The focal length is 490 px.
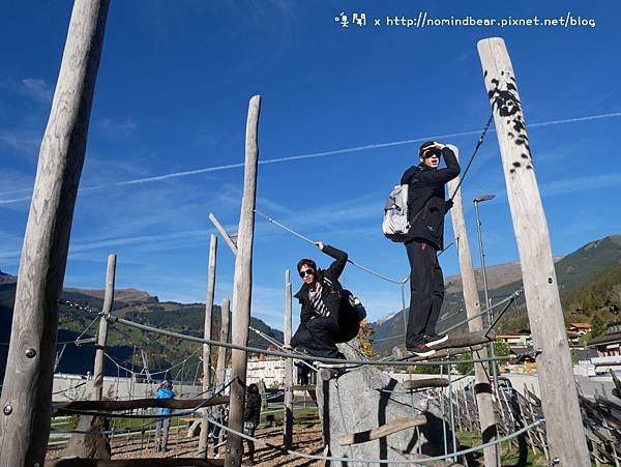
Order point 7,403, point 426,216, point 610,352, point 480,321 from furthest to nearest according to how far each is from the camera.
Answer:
1. point 610,352
2. point 480,321
3. point 426,216
4. point 7,403

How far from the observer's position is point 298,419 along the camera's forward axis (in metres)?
20.7

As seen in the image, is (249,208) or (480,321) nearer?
(249,208)

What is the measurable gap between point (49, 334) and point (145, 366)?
565 inches

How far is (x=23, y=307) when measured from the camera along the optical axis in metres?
2.59

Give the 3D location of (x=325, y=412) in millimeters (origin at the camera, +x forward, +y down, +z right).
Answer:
(9273, 3406, 285)

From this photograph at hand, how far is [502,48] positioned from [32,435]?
12.5ft

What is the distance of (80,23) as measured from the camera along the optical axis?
3.05m

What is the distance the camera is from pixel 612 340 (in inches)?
146

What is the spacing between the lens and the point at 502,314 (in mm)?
4391

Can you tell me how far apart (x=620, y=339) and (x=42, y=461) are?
13.0 ft

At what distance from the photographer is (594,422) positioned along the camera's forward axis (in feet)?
32.1

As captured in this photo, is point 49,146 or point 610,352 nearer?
point 49,146

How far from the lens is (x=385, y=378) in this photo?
9.98m

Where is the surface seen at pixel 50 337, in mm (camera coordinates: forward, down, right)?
(2631, 559, -1405)

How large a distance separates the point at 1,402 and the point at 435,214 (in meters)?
3.78

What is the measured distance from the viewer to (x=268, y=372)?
59812 millimetres

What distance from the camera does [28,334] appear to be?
2.55m

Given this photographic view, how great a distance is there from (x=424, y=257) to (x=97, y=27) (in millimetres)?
3294

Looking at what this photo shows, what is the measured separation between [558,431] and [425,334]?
1.85m

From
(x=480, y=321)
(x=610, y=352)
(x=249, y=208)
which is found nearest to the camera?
(x=249, y=208)

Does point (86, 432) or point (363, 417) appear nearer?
point (86, 432)

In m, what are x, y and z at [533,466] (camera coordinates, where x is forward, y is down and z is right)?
(10.16, 4.86, 4.65)
